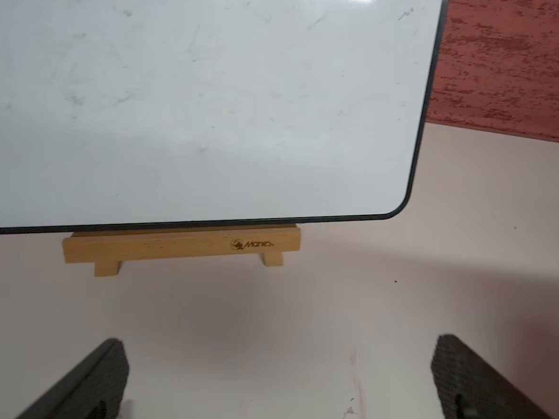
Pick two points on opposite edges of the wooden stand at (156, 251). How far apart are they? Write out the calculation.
Physical span ~ 19.0 cm
Edges: (63, 255), (300, 246)
Apparent span = sqrt((300 - 63)**2 + (255 - 246)**2) = 237 px
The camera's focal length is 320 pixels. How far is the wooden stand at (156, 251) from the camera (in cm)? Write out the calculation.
Distance from the camera = focal length * physical span / apparent span = 320 * 19.0 / 237 = 25.7 cm
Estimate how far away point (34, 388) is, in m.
0.23
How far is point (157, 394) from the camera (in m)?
0.24
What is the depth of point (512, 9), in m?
0.44
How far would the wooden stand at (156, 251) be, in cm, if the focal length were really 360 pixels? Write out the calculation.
Distance from the camera = focal length * physical span / apparent span = 360 * 19.0 / 237 = 28.9 cm
